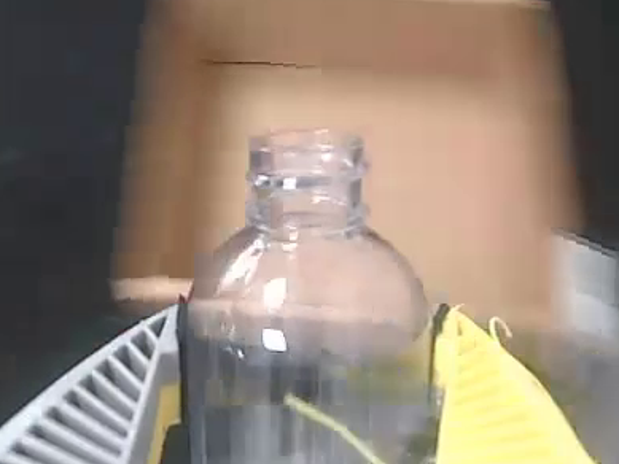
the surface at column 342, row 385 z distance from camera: 11 cm
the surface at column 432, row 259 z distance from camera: 33 cm
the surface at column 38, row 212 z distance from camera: 35 cm
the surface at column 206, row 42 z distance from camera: 35 cm
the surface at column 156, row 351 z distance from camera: 12 cm
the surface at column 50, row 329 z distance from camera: 32 cm
